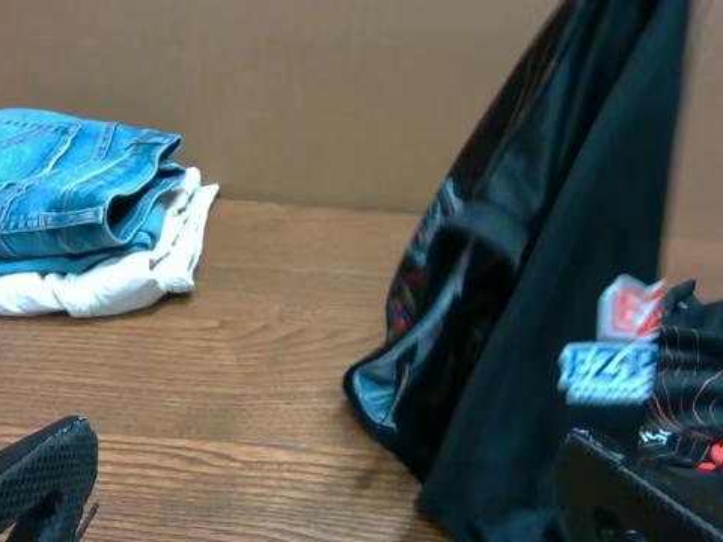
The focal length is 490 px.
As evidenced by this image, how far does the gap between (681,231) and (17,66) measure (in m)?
0.835

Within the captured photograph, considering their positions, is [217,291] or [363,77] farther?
[363,77]

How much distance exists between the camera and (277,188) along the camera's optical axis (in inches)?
24.19

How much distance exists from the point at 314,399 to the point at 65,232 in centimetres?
22.2

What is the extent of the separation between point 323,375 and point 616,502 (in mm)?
285

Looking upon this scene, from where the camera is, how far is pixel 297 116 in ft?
1.855

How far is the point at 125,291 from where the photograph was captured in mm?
367

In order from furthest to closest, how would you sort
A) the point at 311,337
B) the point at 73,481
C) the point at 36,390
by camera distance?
the point at 311,337 > the point at 36,390 > the point at 73,481

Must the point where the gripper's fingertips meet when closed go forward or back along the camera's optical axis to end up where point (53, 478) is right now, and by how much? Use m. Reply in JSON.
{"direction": "back", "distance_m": 0.017}

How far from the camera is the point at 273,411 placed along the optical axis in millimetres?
318

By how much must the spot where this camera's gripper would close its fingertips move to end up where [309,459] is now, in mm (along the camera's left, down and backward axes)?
(24, 78, -194)

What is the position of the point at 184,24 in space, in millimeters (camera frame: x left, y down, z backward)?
(190, -264, -512)

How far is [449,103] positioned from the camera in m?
0.559

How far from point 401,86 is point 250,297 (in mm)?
296

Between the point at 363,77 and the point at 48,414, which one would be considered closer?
the point at 48,414

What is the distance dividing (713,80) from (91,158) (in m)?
0.659

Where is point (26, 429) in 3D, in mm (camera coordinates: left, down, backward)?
(202, 96, -280)

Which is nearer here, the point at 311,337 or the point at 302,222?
the point at 311,337

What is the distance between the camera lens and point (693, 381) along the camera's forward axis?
1.193 feet

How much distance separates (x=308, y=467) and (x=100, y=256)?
0.759 feet

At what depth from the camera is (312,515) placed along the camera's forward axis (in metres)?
0.259

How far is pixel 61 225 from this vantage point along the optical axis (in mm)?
347

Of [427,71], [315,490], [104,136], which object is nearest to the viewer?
[315,490]

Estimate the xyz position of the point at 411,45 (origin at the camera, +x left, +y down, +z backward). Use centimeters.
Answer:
(-5.3, -24.1, -52.6)

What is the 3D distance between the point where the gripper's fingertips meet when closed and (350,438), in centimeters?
22.3

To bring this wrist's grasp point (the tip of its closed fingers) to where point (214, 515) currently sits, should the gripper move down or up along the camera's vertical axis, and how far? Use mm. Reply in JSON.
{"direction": "down", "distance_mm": 94}

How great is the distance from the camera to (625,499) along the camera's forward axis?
0.255 feet
